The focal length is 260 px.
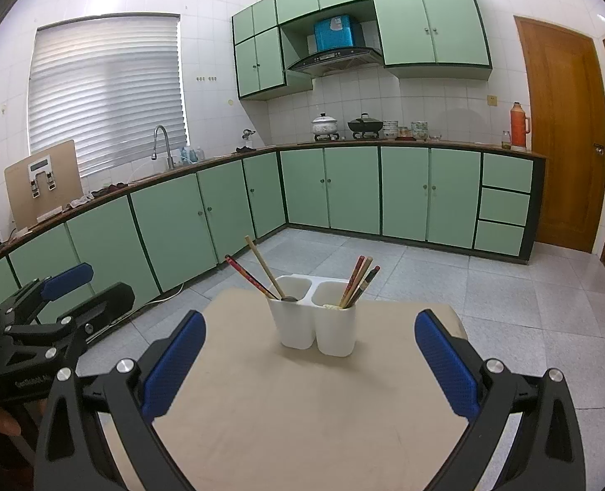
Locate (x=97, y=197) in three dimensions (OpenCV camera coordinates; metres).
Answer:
(-1.185, -0.269, 1.097)

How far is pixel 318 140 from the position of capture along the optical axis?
211.6 cm

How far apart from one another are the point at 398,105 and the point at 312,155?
35.39 inches

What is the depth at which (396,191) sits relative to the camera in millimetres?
1702

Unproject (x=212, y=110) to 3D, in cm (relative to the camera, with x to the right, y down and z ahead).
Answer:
(-86.1, -127.6, 207.5)

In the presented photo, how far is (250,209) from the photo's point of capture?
2011 mm

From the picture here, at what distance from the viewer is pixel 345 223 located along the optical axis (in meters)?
2.082

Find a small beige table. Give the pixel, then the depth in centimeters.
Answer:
(310, 419), 31.0 centimeters

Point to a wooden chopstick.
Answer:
[264, 267]

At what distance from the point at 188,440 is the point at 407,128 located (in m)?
2.043

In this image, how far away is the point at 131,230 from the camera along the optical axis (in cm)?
125.3

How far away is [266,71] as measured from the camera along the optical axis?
1.951 m

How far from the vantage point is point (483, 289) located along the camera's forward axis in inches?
47.35

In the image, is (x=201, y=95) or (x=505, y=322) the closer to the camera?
(x=505, y=322)

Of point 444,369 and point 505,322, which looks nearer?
point 444,369

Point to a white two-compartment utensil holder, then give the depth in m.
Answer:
[316, 324], 0.402 m

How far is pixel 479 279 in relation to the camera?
1.293m

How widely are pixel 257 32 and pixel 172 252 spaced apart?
214.3 centimetres

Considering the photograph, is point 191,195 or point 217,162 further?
point 217,162

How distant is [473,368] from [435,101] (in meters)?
2.259
